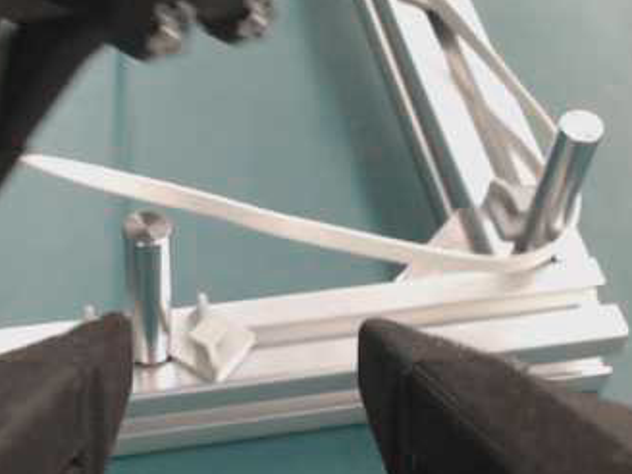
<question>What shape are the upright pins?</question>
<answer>Cylindrical</answer>
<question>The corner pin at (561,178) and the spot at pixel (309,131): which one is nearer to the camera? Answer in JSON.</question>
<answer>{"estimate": "corner pin at (561,178)"}</answer>
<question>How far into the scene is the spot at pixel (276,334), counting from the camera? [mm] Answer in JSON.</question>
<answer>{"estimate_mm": 355}</answer>
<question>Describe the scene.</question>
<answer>A silver metal frame with upright metal pins sits on a teal surface. A pale band loops around the pin at the corner and stretches off to the left. Dark gripper parts are visible at the bottom and upper left.</answer>
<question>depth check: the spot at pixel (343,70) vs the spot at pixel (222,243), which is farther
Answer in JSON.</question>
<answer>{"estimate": "spot at pixel (343,70)"}</answer>
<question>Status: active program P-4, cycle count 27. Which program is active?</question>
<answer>P-4</answer>
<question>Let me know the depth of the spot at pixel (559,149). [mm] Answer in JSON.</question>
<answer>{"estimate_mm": 348}</answer>
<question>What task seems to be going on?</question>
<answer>Stretching a band around pins</answer>
